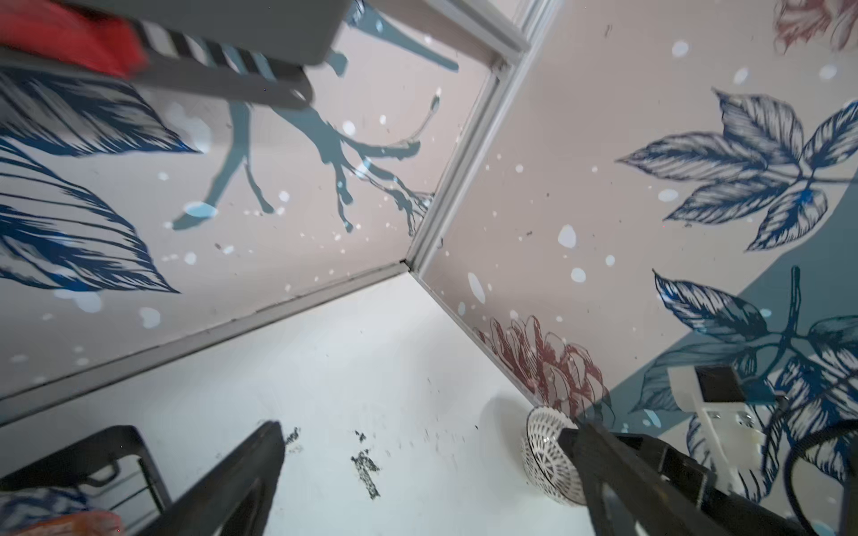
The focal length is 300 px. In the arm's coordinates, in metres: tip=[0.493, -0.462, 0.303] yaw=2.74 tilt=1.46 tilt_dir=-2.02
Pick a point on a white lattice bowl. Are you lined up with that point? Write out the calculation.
White lattice bowl: pixel (564, 488)
Where the gripper would land, going straight down: below the image
Offset right in the image: about 0.308 m
Offset up in the image: about 0.126 m
Image right, in the arm's axes = (cos(yaw), sin(yaw)) = (cos(2.74), sin(2.74)) = (-0.920, 0.391)
Image up, in the arm's axes = (-sin(yaw), cos(yaw)) = (-0.391, -0.920)
Move = offset right * image right + offset up * image up = 0.308 * (-0.920, 0.391) + 0.126 * (-0.391, -0.920) = (-0.333, 0.005) m
New position = tip + move = (0.493, -0.462) + (-0.333, 0.005) = (0.160, -0.457) m
Length of the move = sqrt((-0.333)^2 + 0.005^2) = 0.333 m
Lined up (within 0.02 m)? 0.333 >= 0.02, so no
